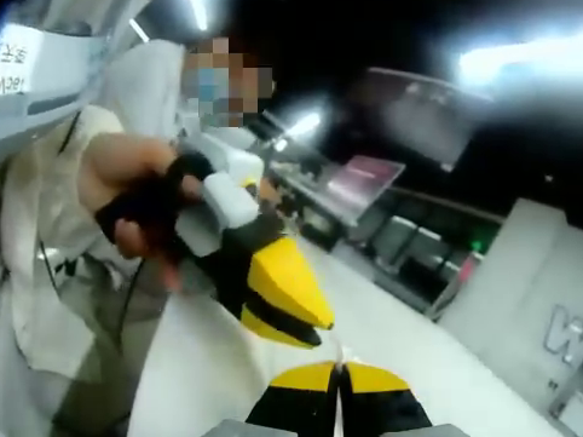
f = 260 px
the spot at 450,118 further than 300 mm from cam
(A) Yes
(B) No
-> A
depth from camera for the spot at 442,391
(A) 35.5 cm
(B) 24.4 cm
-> B
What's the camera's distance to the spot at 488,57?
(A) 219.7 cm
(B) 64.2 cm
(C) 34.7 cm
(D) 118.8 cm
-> D
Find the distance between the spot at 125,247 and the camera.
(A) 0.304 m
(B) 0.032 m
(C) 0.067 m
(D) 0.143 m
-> D
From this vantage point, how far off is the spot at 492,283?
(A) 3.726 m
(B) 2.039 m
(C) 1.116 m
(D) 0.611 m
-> B
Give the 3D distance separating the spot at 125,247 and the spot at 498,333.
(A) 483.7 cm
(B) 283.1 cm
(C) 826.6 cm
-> B
